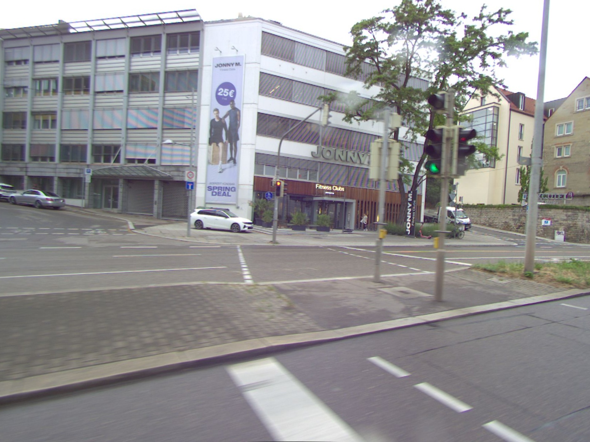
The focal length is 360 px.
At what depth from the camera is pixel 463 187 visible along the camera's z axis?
53.2 m

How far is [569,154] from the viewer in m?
48.9

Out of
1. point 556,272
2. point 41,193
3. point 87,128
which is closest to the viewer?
point 556,272

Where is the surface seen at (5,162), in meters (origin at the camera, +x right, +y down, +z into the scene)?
(-30.11, -5.85, 37.82)

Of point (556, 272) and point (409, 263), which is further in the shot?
point (409, 263)

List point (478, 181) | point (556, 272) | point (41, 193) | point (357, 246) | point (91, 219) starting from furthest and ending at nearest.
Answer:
point (478, 181), point (41, 193), point (91, 219), point (357, 246), point (556, 272)

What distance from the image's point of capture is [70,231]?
61.8 feet

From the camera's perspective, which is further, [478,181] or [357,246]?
[478,181]

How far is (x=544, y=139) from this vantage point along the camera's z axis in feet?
168

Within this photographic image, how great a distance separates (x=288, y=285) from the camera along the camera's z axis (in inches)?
284

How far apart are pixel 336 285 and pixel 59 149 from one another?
38.8 meters

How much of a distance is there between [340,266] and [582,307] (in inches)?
222

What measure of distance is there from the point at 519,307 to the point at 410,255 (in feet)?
26.1

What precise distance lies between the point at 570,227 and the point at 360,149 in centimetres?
2519

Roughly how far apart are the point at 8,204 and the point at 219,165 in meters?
16.2

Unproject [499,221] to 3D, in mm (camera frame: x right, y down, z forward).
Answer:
(24556, 61, 43503)

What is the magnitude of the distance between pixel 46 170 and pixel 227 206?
20165 millimetres

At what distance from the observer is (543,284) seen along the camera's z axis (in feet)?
27.6

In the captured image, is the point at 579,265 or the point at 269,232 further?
the point at 269,232

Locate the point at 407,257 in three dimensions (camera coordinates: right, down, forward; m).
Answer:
(4.25, 1.32, 13.70)

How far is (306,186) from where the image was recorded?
109 ft

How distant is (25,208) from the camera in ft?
88.1

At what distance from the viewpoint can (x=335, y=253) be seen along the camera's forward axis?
14.6 metres
